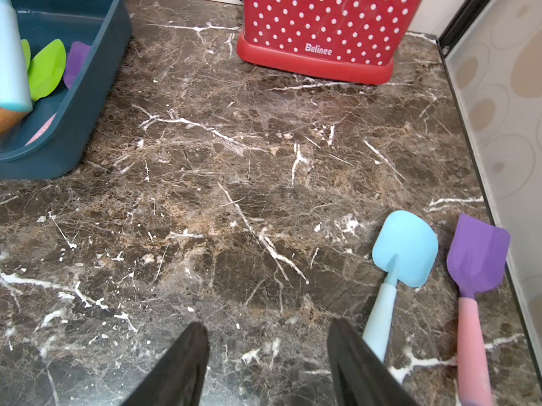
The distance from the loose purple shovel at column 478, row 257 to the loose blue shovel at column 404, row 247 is 9.3 cm.
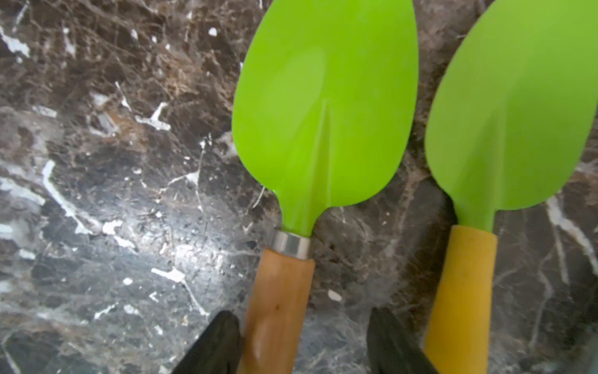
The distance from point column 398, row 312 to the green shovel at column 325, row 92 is 10.1 cm.
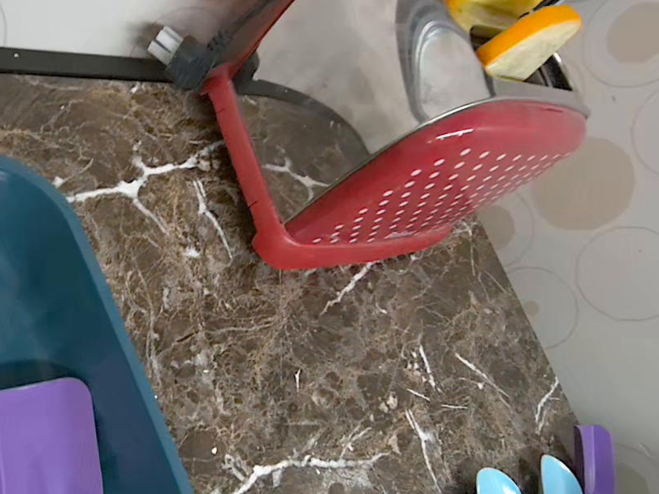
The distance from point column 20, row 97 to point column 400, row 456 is 41.1 cm.
